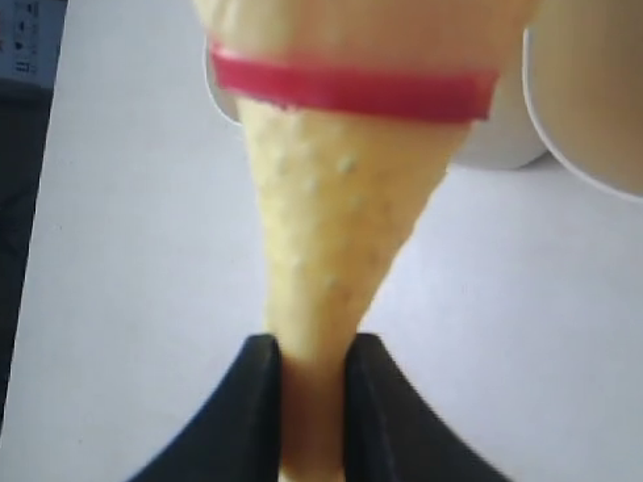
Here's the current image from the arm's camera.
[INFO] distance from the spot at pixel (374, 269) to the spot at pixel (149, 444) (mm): 604
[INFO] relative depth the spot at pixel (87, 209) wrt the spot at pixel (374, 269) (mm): 671
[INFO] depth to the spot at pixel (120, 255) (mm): 715
